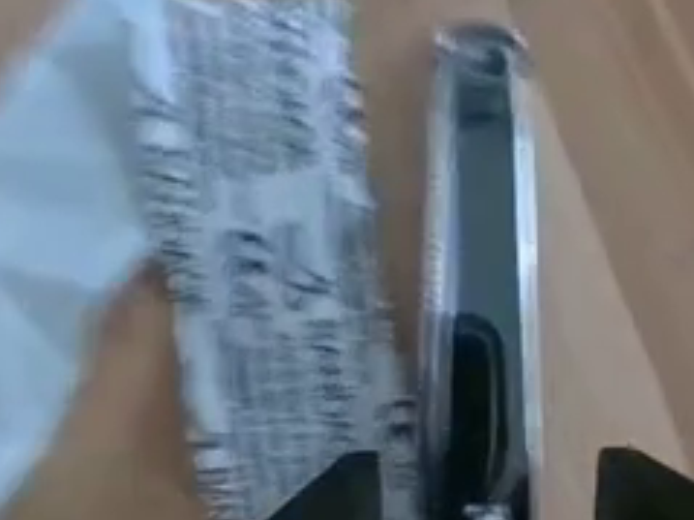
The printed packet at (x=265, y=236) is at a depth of 125 mm.
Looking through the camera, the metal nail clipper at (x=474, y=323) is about 122 mm away.
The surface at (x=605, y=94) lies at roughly 130 mm from the camera.
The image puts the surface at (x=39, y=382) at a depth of 122 mm.
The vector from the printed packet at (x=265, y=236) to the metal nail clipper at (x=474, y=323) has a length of 29 mm.
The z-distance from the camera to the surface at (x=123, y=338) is 127 mm.
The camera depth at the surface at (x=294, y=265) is 125 mm.
